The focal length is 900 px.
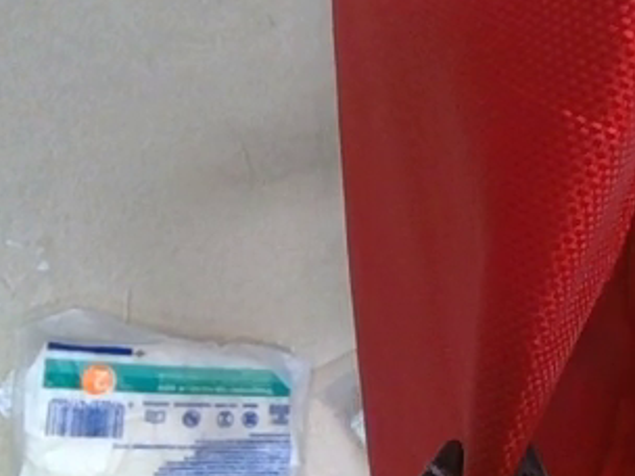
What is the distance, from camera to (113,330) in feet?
1.052

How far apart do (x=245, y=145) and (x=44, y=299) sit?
83 millimetres

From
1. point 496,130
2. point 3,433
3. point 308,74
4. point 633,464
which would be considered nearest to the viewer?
point 496,130

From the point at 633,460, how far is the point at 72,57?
9.38 inches

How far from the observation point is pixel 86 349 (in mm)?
313

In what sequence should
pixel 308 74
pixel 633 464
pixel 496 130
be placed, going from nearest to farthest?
pixel 496 130
pixel 633 464
pixel 308 74

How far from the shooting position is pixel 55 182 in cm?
32.1

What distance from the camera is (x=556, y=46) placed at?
0.296ft

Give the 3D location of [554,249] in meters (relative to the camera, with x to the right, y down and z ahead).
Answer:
(0.025, 0.001, 0.092)

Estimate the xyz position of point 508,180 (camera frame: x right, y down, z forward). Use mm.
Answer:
(21, -6, 96)

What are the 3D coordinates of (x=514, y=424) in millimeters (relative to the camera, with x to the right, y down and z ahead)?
(22, 21, 100)

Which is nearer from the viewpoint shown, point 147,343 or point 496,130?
point 496,130

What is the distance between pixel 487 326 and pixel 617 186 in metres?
0.022

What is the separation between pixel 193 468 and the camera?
31.7cm

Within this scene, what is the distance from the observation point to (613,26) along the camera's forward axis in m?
0.085

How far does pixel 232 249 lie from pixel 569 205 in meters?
0.250

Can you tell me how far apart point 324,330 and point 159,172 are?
0.079 m

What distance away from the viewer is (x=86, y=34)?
324mm

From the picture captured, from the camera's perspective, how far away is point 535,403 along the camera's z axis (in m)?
0.099

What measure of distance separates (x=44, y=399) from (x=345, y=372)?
100 mm

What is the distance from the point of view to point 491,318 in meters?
0.100

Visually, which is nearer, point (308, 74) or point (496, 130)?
point (496, 130)
